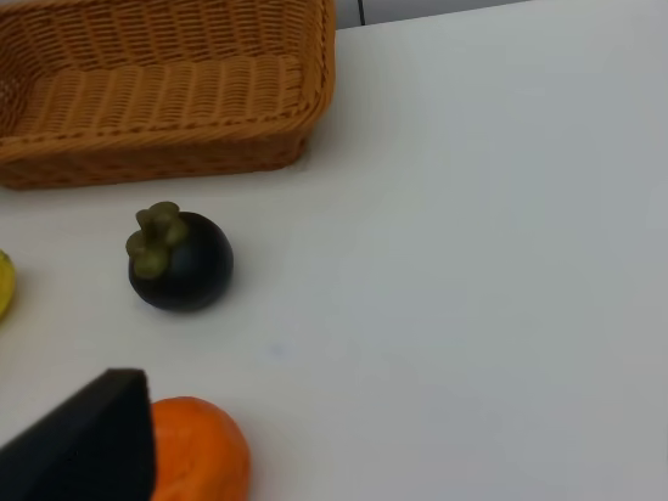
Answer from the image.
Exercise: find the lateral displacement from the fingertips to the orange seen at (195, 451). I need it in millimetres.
97 millimetres to the left to line up with the orange seen at (195, 451).
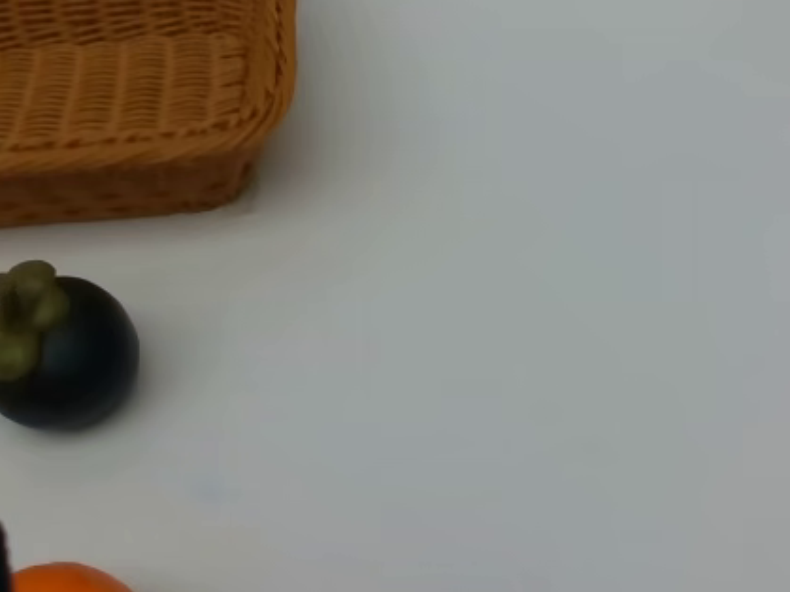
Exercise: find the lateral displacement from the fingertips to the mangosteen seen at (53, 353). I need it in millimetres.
129 millimetres to the left to line up with the mangosteen seen at (53, 353).
